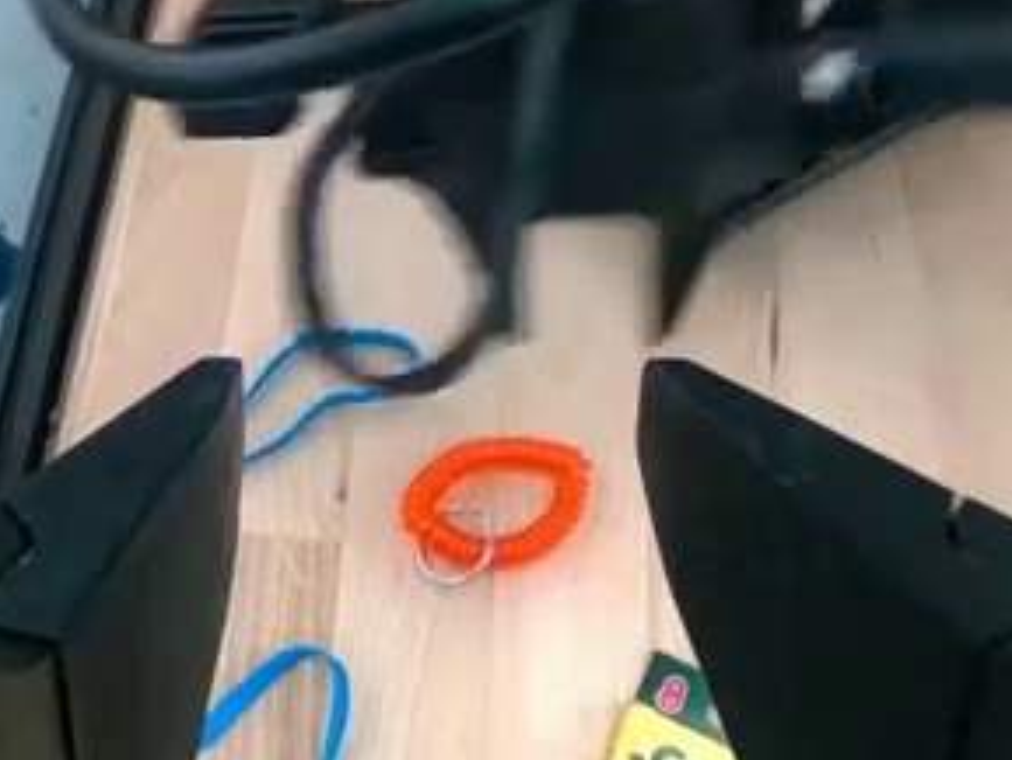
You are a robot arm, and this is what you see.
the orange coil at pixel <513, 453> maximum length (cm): 6
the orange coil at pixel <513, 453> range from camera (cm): 36
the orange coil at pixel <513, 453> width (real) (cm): 4
